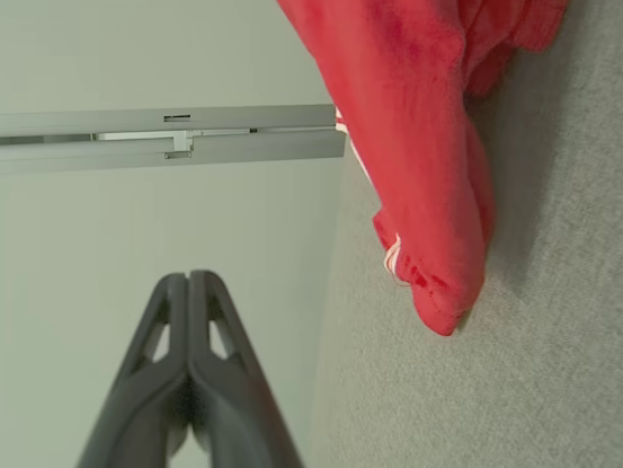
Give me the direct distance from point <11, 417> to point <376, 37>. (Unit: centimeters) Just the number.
72

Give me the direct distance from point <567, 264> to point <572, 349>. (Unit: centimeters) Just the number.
3

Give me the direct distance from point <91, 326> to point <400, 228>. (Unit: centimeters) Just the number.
54

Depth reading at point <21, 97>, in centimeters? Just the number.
53

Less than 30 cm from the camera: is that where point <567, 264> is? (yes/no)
yes

